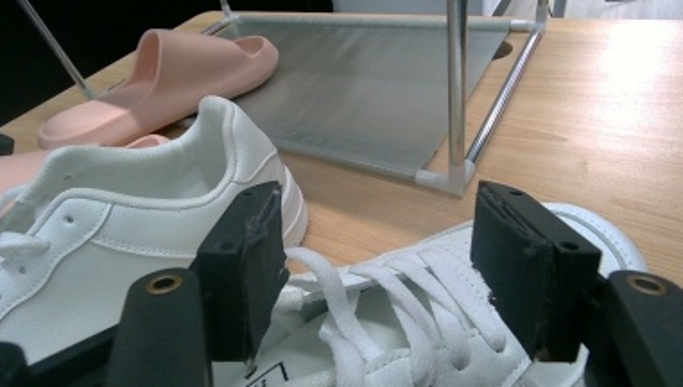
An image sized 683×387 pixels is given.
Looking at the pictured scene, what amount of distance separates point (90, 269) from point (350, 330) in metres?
0.14

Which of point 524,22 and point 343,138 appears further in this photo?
point 524,22

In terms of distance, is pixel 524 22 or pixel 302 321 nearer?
pixel 302 321

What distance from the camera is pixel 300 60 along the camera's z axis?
47.2cm

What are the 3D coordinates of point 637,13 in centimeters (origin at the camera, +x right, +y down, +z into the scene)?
(124.2, -75.7, 159.9)

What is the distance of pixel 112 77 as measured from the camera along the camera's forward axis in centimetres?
56.3

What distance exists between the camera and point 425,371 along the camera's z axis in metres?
0.11

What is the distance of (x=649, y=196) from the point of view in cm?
23.8

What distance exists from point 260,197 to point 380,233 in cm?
17.4

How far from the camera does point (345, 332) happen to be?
0.12 meters

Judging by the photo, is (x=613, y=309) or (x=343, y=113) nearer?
(x=613, y=309)

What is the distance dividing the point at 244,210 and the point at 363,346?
5.9 centimetres

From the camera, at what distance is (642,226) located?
0.23 meters

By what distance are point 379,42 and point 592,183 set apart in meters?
0.30

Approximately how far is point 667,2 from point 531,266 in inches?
86.57

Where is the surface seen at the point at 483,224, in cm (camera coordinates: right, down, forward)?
(3.4, 0.8, 9.3)

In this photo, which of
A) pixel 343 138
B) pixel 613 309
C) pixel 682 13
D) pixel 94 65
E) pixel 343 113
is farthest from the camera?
pixel 682 13

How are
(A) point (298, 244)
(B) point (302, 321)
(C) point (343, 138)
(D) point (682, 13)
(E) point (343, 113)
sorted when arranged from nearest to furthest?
(B) point (302, 321), (A) point (298, 244), (C) point (343, 138), (E) point (343, 113), (D) point (682, 13)

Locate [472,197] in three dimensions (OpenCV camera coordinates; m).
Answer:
(0.090, 0.003, 0.266)

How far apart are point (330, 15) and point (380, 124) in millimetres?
292

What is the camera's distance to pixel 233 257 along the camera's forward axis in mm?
71

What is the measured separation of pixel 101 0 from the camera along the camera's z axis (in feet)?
3.32

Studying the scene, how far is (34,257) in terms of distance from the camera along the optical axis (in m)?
0.18
